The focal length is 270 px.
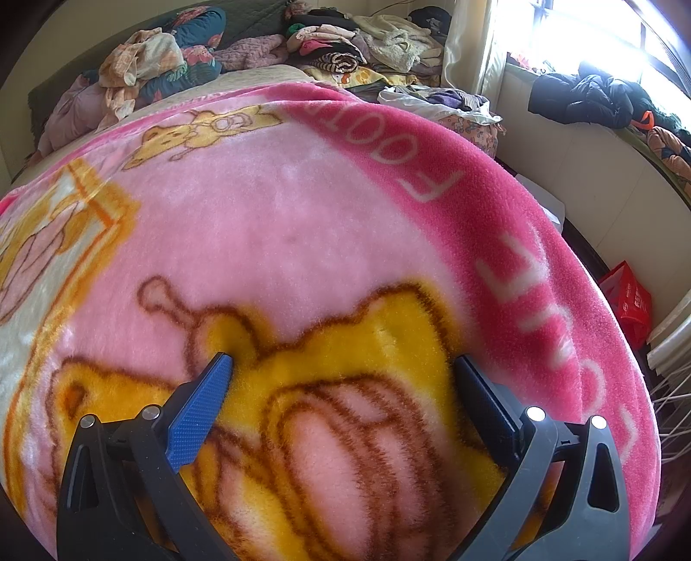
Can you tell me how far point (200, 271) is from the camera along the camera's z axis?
117 mm

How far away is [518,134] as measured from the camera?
987 mm

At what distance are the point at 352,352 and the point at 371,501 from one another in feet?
0.182

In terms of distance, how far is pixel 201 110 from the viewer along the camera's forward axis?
31.8cm

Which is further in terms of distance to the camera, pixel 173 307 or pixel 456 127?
pixel 456 127

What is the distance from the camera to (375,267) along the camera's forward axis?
0.121m

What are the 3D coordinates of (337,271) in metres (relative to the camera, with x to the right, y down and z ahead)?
(-0.002, -0.006, 0.119)

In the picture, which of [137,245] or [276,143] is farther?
[276,143]

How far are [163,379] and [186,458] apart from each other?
0.039 m

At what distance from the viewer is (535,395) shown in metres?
0.077

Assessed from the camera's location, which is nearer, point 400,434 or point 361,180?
point 400,434

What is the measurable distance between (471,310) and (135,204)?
0.237 metres

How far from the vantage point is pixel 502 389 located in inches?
2.93

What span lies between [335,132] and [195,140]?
163 millimetres

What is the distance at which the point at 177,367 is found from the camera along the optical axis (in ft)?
0.286

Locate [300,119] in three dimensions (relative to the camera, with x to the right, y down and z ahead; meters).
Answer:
(-0.046, -0.180, 0.248)

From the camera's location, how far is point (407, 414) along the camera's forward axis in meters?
0.083

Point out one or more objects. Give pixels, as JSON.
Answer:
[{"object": "red bag", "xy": [631, 302]}]
